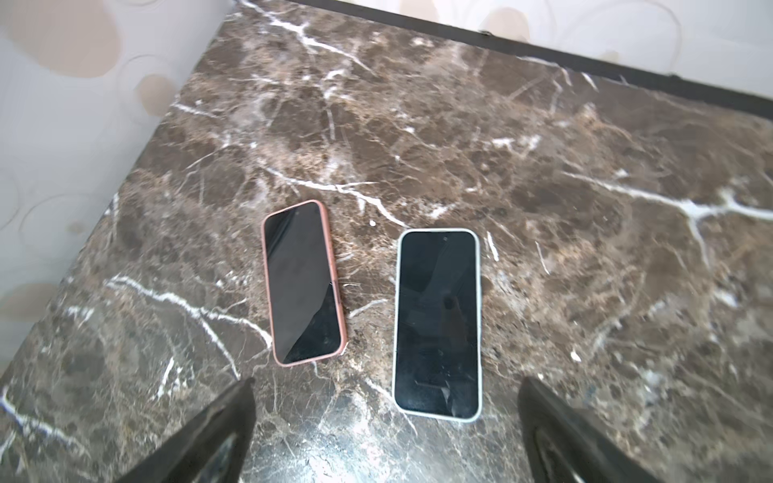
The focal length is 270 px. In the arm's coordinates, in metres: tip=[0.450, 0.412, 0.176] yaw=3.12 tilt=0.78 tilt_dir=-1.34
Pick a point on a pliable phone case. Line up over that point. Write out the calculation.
Pliable phone case: at (323, 210)
Spot straight below the gripper: (424, 351)
Error right in the image ≈ -0.100 m
Error up in the image ≈ 0.130 m
Image right, in the arm's axes = (cos(yaw), sin(yaw)) = (cos(3.12), sin(3.12)) = (-1.000, 0.022)
Image up, in the arm's axes = (-sin(yaw), cos(yaw)) = (-0.022, -1.000)
Move = error right × image right + error up × image up = -0.100 × (-1.000, 0.022) + 0.130 × (-0.022, -1.000) = (0.097, -0.132) m
Goal = tip + move = (0.450, 0.412) + (0.097, -0.132) = (0.547, 0.280) m
Distance to move = √(0.097² + (-0.132)²) = 0.164 m
Lined up before the move (within 0.02 m)? 0.164 ≥ 0.02, so no
